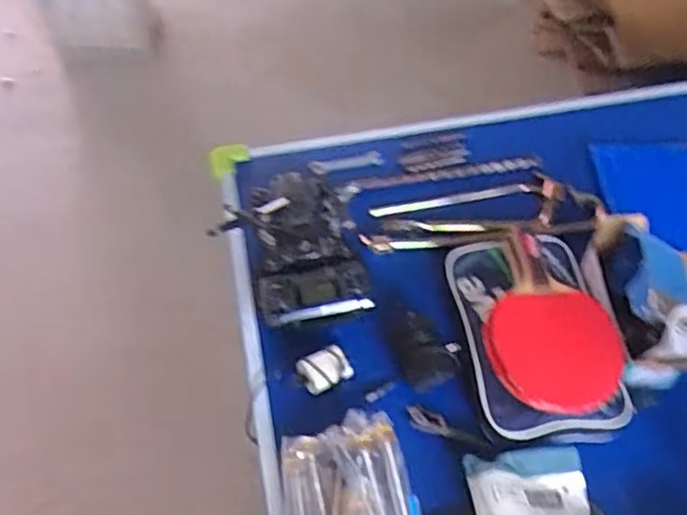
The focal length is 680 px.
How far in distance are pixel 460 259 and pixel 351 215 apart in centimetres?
15.9

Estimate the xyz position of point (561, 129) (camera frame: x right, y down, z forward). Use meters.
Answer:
(0.340, -0.198, 1.039)

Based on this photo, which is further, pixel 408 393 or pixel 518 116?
pixel 518 116

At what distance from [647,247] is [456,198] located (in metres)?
0.28

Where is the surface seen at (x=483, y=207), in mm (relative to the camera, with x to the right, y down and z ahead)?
(201, -71, 963)

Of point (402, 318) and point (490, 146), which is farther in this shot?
point (490, 146)

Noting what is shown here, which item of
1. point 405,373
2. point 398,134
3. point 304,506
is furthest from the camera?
point 398,134

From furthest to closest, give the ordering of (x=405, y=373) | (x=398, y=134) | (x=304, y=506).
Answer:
(x=398, y=134)
(x=405, y=373)
(x=304, y=506)

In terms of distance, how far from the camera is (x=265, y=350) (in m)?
0.84

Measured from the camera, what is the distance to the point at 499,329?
77.2 cm

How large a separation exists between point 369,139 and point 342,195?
167 millimetres

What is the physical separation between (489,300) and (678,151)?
0.42 metres

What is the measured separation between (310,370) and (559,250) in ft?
1.17

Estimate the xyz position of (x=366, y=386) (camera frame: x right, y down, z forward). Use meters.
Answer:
(0.027, 0.153, 0.801)

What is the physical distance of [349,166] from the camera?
100.4 centimetres

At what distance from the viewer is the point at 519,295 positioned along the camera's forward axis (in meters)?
0.79

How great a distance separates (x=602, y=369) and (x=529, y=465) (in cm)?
13.0

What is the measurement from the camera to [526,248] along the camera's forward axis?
2.679 ft

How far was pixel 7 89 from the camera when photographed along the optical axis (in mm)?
2399

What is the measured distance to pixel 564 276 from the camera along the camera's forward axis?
0.85m

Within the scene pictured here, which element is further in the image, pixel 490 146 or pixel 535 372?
pixel 490 146

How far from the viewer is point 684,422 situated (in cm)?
104.5

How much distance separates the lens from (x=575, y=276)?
852 millimetres
